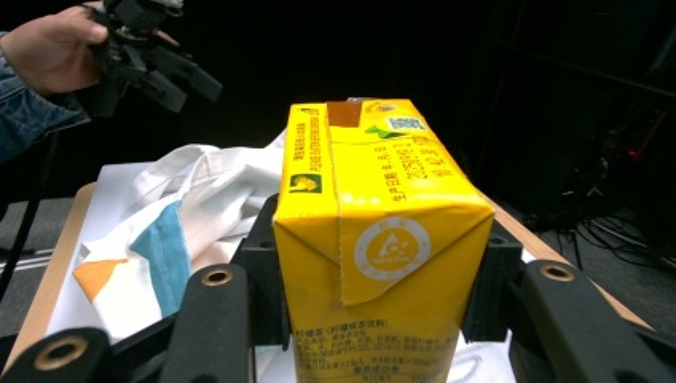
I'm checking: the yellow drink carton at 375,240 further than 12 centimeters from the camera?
Nope.

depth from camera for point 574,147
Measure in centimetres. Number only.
136.3

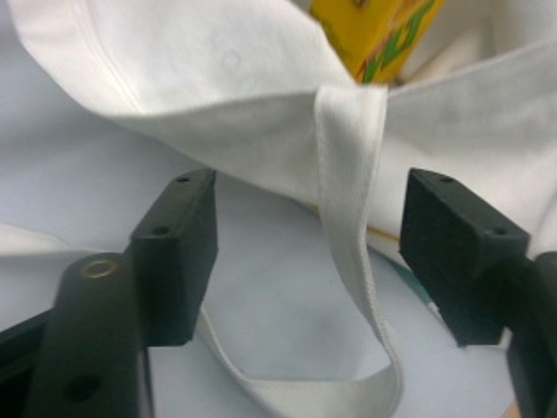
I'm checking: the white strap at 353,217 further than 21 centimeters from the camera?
Nope.

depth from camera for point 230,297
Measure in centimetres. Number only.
19.2

